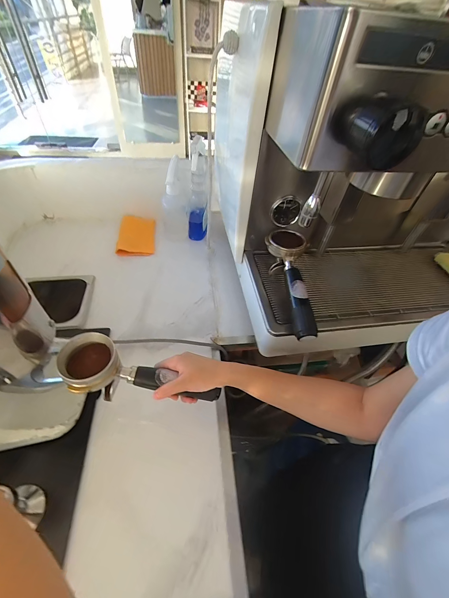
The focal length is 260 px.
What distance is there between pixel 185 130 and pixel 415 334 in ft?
8.789

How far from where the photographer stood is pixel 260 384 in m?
0.362

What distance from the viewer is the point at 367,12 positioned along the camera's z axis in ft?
0.606

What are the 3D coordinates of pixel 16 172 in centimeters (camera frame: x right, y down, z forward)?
(-49.6, -30.1, 61.6)

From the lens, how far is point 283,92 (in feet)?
1.241

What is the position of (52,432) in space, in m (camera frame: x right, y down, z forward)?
(-0.248, 0.193, 0.374)

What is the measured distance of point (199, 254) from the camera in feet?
2.308

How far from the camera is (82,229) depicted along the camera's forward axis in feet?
2.527

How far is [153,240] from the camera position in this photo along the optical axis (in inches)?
26.88

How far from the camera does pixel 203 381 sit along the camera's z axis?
1.184 feet

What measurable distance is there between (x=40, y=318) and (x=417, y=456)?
1.376 feet

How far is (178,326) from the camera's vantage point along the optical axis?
1.800ft

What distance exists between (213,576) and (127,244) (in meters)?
0.626

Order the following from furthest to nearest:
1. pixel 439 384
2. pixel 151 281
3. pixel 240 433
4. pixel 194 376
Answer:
pixel 240 433, pixel 151 281, pixel 194 376, pixel 439 384

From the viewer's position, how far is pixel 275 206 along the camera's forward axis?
477mm

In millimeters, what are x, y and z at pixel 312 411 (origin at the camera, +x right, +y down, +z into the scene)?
(119, 153, 352)

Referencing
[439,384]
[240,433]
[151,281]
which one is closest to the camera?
[439,384]

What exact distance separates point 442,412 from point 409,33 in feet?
0.945

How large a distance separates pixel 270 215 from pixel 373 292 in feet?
0.807

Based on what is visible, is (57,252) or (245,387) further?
(57,252)

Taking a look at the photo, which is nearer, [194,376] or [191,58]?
[194,376]

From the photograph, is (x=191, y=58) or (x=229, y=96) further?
(x=191, y=58)

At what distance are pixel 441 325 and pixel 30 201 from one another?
87.1cm
